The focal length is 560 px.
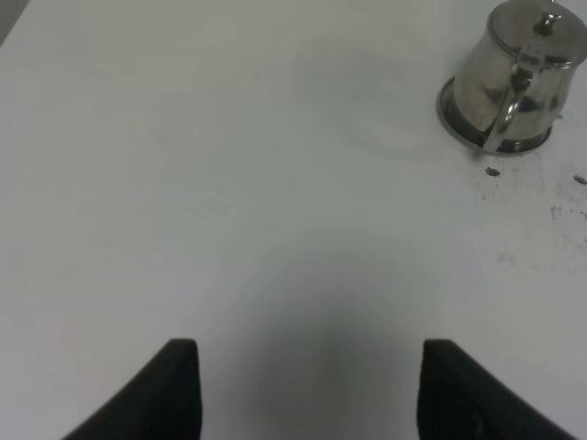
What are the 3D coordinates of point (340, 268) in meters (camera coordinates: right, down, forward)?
(0.033, 0.034, 0.380)

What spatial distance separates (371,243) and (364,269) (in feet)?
0.071

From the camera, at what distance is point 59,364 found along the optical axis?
341 millimetres

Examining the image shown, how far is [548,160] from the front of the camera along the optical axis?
435 millimetres

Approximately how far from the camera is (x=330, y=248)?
388 millimetres

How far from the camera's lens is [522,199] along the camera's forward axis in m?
0.415

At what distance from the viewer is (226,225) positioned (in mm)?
395

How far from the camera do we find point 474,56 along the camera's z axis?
0.420 meters

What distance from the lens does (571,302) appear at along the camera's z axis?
0.373 meters

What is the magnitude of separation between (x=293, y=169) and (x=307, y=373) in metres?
0.155

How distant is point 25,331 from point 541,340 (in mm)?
325

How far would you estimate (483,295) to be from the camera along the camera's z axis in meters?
0.373

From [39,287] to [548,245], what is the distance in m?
0.347

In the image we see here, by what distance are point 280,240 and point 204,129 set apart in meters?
0.116

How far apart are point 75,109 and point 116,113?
0.105 feet

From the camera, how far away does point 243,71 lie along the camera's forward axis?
47.4 cm

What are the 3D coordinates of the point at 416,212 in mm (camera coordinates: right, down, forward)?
(90, -4, 406)

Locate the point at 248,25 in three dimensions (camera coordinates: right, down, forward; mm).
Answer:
(-40, -174, 504)
